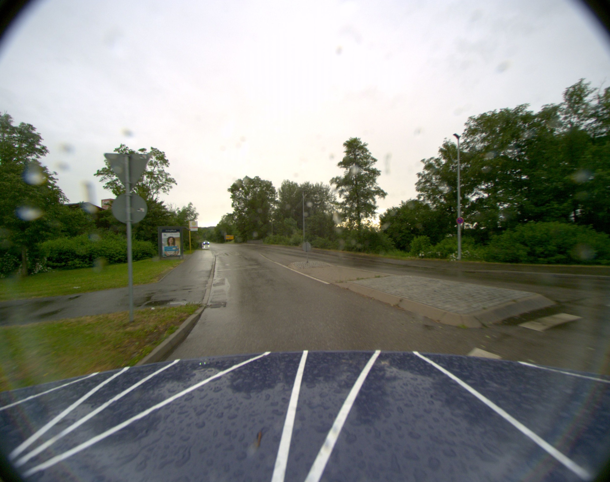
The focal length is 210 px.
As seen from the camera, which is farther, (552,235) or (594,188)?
(594,188)

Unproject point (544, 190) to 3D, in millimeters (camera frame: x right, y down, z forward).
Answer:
(14992, -3322, 13479)

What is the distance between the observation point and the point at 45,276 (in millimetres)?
11964

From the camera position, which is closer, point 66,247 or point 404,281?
point 404,281

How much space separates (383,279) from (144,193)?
24.8 meters

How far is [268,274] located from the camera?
10809 millimetres

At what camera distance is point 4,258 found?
10668 millimetres

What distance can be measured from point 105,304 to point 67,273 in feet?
35.0

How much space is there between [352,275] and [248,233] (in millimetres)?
54451

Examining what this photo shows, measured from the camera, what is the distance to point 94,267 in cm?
1525

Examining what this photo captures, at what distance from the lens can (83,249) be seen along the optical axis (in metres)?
14.7

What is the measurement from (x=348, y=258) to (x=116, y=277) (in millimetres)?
14862

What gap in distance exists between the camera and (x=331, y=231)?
30.6 meters

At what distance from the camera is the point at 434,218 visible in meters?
20.6

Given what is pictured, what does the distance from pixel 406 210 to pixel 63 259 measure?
27.8m

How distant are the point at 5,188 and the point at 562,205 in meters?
28.2

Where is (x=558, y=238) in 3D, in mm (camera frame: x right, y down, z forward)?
(12508, -224, 10609)

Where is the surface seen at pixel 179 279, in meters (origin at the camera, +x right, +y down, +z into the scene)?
(-5.70, 1.61, 9.64)

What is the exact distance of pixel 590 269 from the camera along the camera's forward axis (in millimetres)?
9303

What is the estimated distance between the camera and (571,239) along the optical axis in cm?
1051

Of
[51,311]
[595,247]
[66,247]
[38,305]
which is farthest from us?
[66,247]

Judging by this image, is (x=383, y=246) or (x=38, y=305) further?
(x=383, y=246)

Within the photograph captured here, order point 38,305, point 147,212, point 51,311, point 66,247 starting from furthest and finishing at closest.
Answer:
point 147,212 > point 66,247 > point 38,305 > point 51,311
